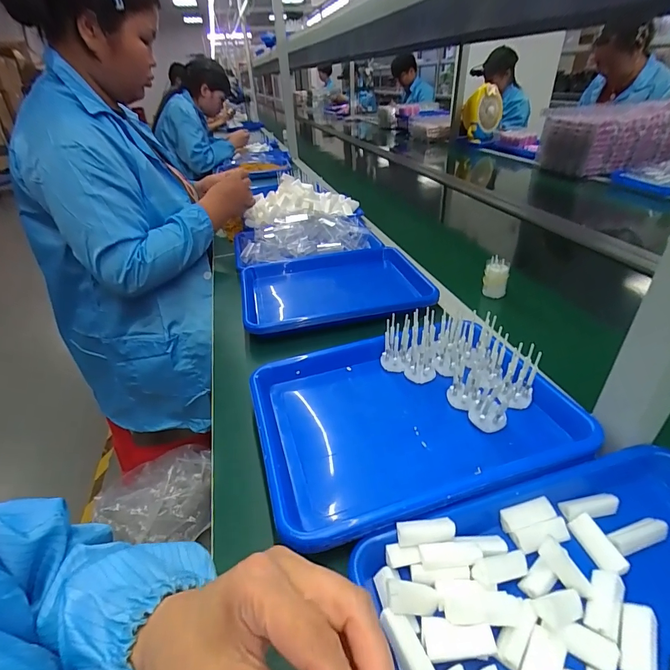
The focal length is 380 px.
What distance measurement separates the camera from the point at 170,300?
0.92 metres

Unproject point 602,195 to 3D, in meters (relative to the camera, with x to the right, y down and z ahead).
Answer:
(0.945, -0.493, 1.352)

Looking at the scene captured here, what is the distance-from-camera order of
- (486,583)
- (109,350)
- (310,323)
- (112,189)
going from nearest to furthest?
(486,583) → (310,323) → (112,189) → (109,350)

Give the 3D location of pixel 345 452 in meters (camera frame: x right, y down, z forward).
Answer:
(0.012, 0.127, 0.413)

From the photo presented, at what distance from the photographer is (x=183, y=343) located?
0.93m

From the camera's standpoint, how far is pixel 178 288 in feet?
3.07

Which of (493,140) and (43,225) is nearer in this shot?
(43,225)

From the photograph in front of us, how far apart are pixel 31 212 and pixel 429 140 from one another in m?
2.15

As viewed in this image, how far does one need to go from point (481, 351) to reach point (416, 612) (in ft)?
1.05

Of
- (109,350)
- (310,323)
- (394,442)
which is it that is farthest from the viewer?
(109,350)

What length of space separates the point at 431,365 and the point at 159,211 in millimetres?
731

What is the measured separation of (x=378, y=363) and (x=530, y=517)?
0.25m

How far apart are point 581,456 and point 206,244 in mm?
819

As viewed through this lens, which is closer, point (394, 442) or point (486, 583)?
point (486, 583)

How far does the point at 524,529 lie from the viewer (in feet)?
1.08

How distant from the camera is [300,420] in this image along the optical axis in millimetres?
473

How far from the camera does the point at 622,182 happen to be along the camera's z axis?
4.165 feet

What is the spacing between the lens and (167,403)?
0.98 metres

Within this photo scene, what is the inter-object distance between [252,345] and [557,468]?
450 mm

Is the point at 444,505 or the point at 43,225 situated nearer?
the point at 444,505

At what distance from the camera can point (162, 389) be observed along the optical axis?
0.96 m

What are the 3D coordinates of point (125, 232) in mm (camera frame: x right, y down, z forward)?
(-418, -204, 765)

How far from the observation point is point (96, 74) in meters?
0.79
